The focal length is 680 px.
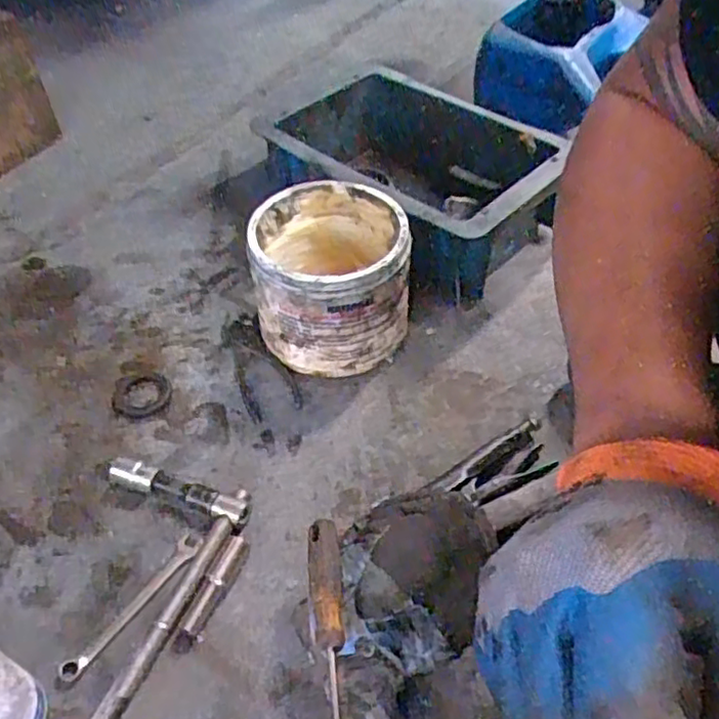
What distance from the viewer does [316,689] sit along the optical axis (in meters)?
0.49

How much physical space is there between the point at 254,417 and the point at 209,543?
0.457 ft

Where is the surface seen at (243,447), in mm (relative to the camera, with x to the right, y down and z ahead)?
(-108, 82, 637)

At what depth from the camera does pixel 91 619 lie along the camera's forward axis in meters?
0.54

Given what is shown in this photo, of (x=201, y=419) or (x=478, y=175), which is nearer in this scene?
(x=201, y=419)

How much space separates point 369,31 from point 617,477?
113.2 centimetres

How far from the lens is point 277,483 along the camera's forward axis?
1.994 feet

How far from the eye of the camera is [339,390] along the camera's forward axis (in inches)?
26.60

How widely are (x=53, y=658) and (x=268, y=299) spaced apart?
1.119 ft

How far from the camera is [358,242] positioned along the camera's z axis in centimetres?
75.0

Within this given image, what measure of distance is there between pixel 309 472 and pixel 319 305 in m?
0.15

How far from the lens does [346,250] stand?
76.2 centimetres

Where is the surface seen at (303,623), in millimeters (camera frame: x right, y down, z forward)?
(-43, 201, 522)

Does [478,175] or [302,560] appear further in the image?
[478,175]

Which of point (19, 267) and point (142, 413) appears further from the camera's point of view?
point (19, 267)

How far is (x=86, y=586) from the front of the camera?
22.00 inches

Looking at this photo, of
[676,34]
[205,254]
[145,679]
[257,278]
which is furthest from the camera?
[205,254]

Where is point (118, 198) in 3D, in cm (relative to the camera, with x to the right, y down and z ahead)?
(-31.5, -21.0, 89.2)

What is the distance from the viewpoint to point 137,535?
57.9 centimetres

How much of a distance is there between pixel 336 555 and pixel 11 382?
390mm

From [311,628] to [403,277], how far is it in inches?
12.38

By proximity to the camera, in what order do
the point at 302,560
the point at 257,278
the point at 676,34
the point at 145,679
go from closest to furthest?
the point at 676,34, the point at 145,679, the point at 302,560, the point at 257,278

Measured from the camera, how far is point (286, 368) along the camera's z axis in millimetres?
698
